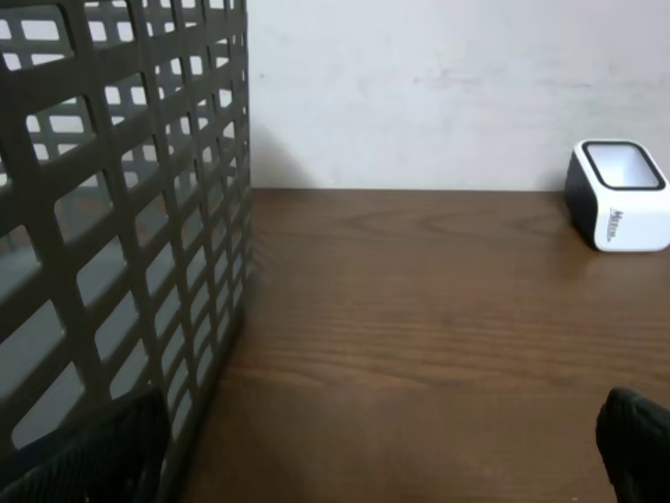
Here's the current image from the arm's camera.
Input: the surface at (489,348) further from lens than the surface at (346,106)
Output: No
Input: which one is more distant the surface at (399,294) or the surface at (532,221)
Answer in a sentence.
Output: The surface at (532,221) sits farther back.
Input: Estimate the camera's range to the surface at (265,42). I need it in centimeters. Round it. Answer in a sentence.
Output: The depth is 54 cm.
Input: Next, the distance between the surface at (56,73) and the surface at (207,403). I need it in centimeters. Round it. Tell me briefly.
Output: Roughly 24 cm in a straight line.
